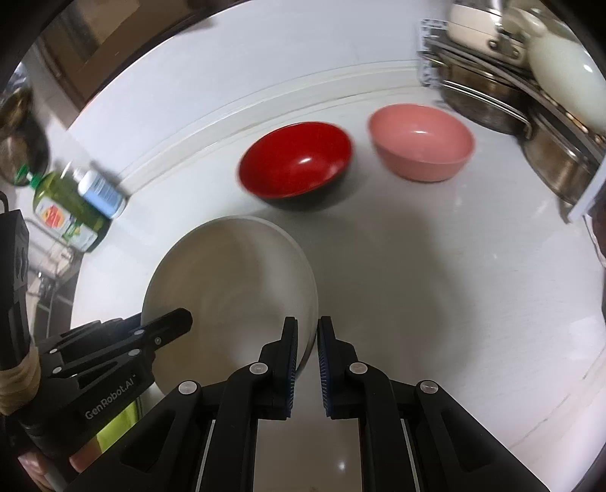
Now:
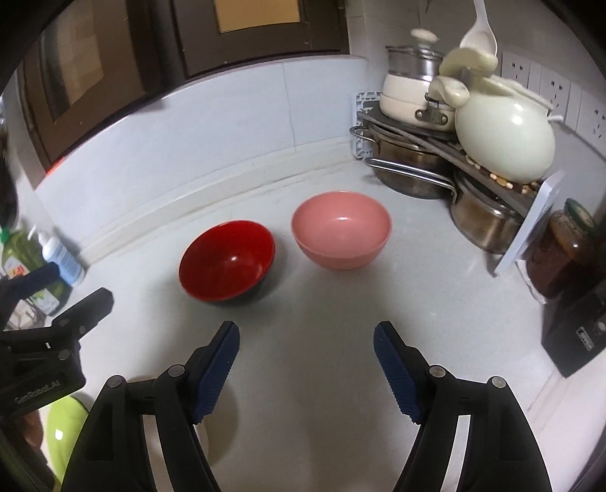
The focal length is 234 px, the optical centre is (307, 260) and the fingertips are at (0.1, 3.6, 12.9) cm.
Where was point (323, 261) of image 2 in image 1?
[403, 168]
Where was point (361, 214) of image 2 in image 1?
[441, 129]
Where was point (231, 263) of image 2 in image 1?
[299, 162]
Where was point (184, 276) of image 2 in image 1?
[244, 174]
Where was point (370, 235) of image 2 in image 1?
[452, 151]
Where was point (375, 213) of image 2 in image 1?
[456, 130]
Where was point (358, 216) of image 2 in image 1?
[438, 131]
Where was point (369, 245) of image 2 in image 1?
[451, 158]
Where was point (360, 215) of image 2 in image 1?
[439, 130]
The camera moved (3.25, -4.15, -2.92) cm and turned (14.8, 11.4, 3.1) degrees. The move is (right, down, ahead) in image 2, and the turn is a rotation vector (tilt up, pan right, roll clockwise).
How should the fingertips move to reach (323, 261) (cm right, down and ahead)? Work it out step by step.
In image 1: (403, 168)
Lens distortion: too large to triangulate
Estimated depth ≈ 27.0 cm
Right of the camera = (x - centre x) × depth / focal length = (323 - 307) × 27.0 / 234 = 1.8 cm
Down from the camera = (y - centre y) × depth / focal length = (261 - 260) × 27.0 / 234 = 0.1 cm
From the fingertips = (right, down, depth) - fingertips = (1.8, 0.1, 27.0) - (0.1, 3.6, 12.9) = (1.7, -3.5, 14.1) cm
Between the fingers? no
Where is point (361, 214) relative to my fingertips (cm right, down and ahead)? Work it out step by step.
In image 1: (441, 129)
Lens distortion: too large to triangulate
Estimated depth ≈ 32.4 cm
Right of the camera ≈ 7.8 cm
Down from the camera ≈ -6.6 cm
From the fingertips = (right, down, depth) - fingertips = (7.8, -6.6, 32.4) - (0.1, 3.6, 12.9) = (7.7, -10.2, 19.5) cm
Between the fingers? no
